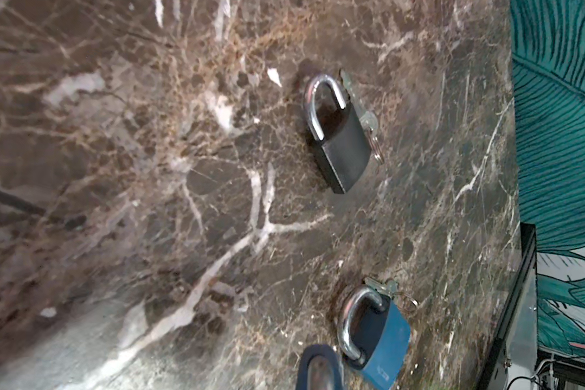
Going from the bottom of the image toward the top, which do you get to later: the dark grey padlock at pixel (341, 144) or the blue padlock at pixel (373, 338)?
the dark grey padlock
Starting a slow upward pan at the bottom of the picture, which would a viewer see before the other: the blue padlock at pixel (373, 338) or the dark grey padlock at pixel (341, 144)?
the blue padlock
